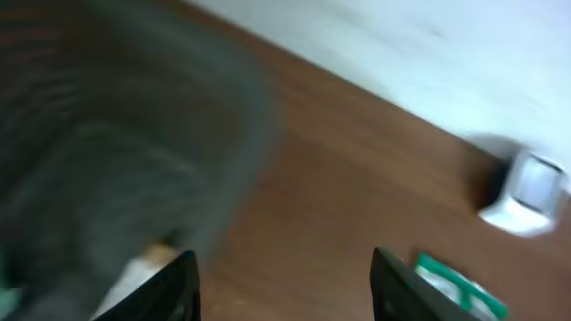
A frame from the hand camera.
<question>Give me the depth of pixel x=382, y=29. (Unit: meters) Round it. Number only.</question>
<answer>0.45</answer>
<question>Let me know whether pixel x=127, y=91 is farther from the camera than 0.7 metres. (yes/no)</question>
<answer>no</answer>
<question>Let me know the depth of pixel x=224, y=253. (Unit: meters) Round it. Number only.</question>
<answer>0.44</answer>
